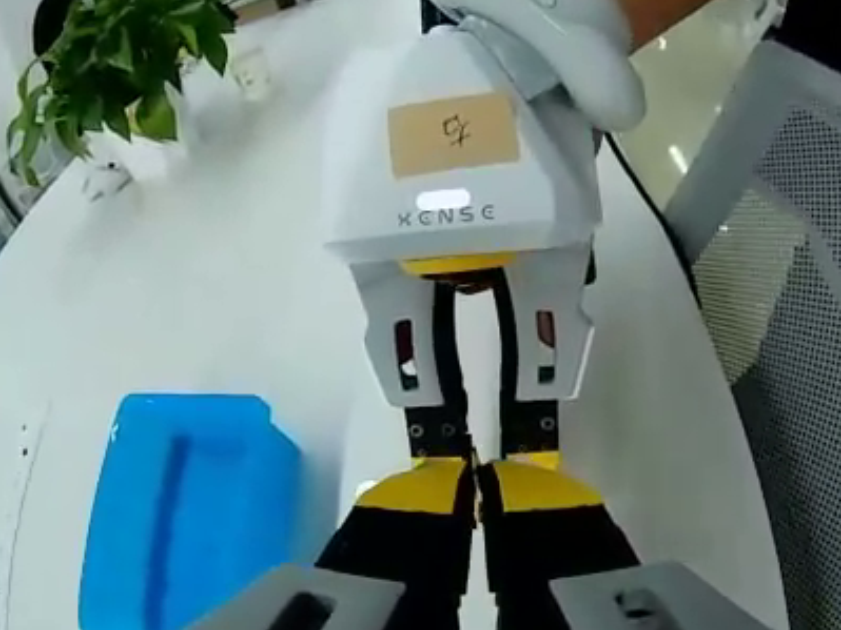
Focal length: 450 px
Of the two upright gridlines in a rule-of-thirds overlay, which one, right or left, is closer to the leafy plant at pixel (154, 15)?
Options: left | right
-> left
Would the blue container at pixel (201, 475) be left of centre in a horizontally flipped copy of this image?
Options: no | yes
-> no
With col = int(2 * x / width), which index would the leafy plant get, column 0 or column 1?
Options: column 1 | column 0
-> column 0
